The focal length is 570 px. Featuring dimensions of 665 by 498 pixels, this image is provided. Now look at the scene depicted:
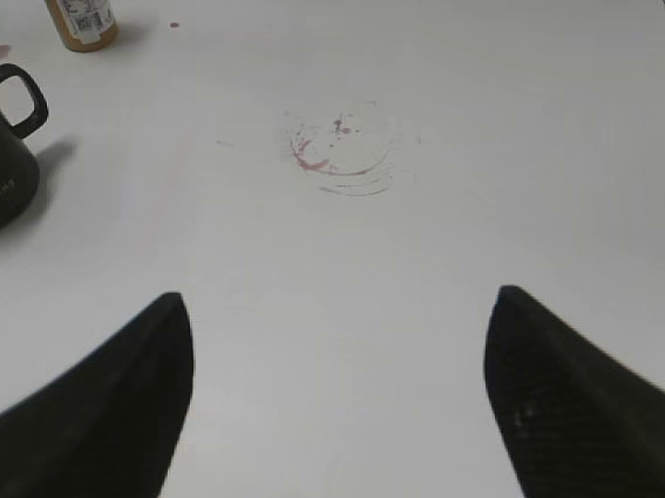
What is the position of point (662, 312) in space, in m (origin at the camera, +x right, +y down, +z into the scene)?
(0.207, 0.040, 0.362)

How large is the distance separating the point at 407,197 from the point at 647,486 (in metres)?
0.361

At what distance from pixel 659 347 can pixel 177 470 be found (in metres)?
0.286

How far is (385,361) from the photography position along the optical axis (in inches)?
13.63

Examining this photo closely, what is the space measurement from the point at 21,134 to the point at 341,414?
0.304 meters

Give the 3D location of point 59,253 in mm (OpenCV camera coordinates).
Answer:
(-183, 3, 396)

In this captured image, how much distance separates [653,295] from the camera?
1.209 feet

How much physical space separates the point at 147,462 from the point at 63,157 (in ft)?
1.328

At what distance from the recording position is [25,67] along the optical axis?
515mm

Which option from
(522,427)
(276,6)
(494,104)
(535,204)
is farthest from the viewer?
(276,6)

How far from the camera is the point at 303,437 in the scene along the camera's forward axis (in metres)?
0.322

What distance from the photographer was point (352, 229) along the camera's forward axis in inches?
15.89

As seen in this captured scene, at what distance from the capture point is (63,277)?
0.384 m

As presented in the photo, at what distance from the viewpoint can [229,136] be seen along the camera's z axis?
18.08 inches

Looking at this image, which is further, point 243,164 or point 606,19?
point 606,19

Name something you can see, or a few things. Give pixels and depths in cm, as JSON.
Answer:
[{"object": "black mug", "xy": [0, 162], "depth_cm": 38.4}]

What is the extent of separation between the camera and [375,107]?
0.478 metres

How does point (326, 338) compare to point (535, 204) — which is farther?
point (535, 204)
